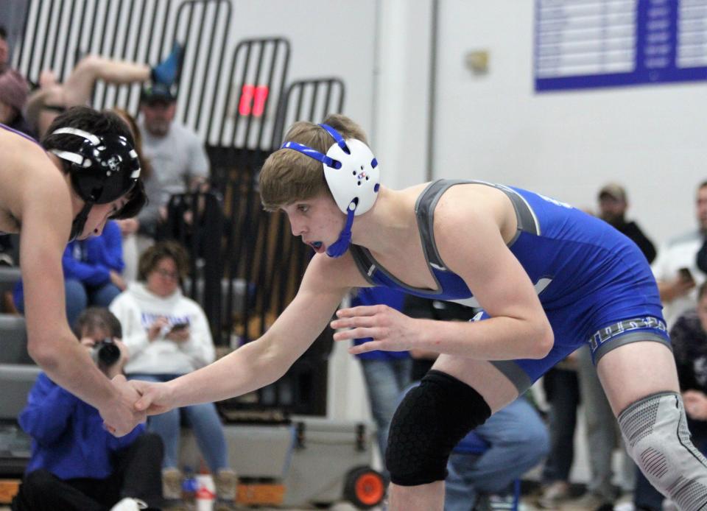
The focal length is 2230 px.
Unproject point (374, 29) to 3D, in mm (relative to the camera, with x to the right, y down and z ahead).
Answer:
(162, -1741, 17234)

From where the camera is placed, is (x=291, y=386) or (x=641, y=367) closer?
(x=641, y=367)

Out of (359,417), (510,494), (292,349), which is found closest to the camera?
(292,349)

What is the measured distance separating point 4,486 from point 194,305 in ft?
5.05

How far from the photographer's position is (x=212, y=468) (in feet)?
34.1

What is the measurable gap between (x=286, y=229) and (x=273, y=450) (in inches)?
104

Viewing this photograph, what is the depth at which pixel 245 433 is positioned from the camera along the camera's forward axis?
1139 centimetres

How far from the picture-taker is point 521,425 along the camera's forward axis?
837 cm

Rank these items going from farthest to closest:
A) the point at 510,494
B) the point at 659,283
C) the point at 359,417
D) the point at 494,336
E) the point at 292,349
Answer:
1. the point at 359,417
2. the point at 659,283
3. the point at 510,494
4. the point at 292,349
5. the point at 494,336

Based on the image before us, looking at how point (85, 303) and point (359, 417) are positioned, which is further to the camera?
point (359, 417)

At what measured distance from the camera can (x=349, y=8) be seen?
17.5 m

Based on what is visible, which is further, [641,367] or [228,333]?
[228,333]

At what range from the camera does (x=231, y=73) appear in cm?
1439

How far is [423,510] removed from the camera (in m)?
5.80

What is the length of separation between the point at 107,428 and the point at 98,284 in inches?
185

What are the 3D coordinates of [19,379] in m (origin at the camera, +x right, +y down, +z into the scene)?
(-1.51, 0.56, 10.11)

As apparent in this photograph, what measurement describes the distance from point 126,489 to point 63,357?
10.7 ft

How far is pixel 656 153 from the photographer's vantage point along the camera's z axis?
14937 mm

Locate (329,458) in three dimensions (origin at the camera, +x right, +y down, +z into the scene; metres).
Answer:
(-0.13, 1.08, 11.88)

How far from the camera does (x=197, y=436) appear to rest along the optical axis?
10258mm

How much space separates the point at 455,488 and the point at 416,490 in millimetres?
2294

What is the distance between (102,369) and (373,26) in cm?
977

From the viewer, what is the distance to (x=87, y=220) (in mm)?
5664
